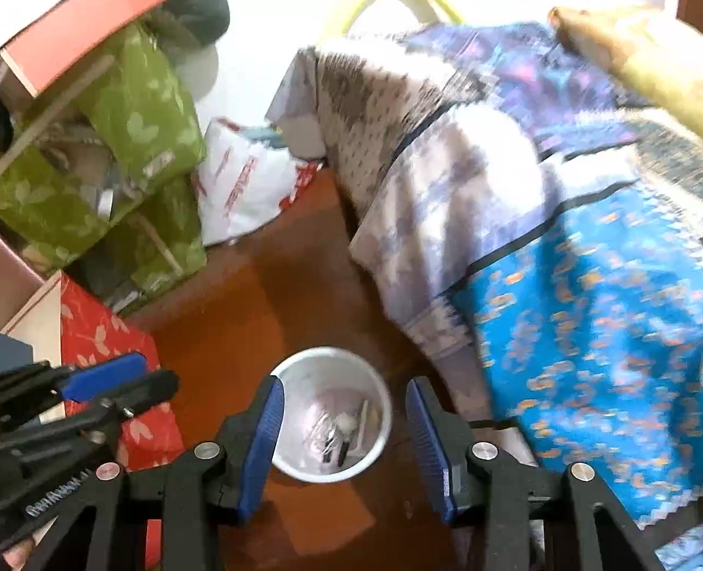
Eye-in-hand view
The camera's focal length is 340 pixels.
- measured depth of the spot at (228,180): 76.1 cm
- sensor-to-spot at (97,303) distance: 55.0 cm
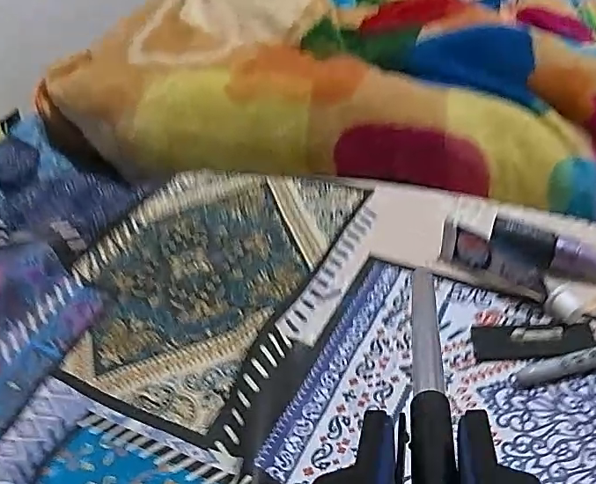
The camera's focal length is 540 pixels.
- measured depth of the spot at (475,330): 29.3 cm
- sensor-to-spot at (395,122) distance: 45.7 cm
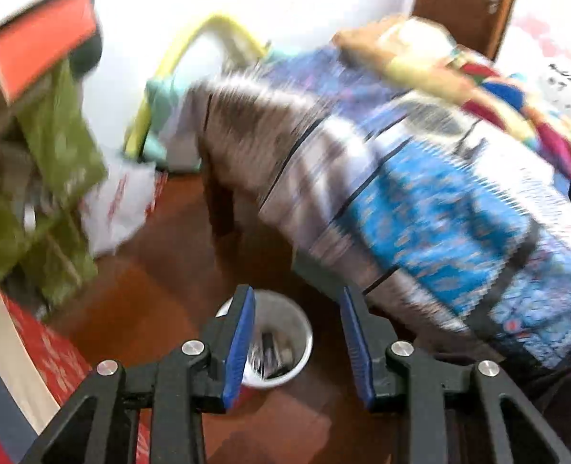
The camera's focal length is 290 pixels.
- measured depth of the spot at (470,167): 41.9 cm
- sensor-to-spot at (138,256) distance: 80.7 cm
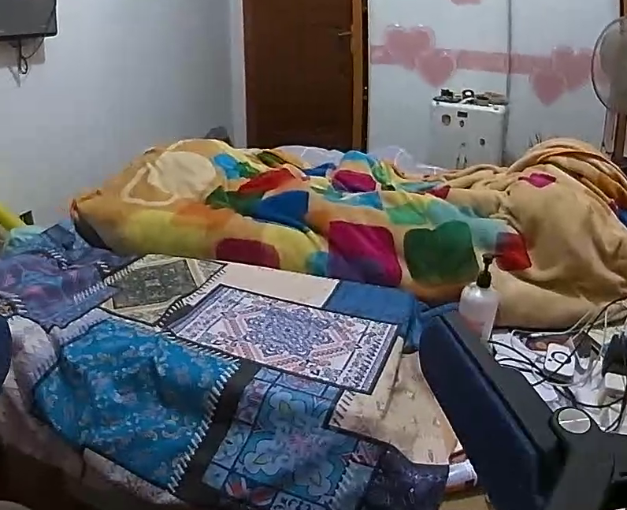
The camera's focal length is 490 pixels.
- measured depth of the spot at (420,406): 63.2 cm
- sensor-to-spot at (123,310) distance: 76.6 cm
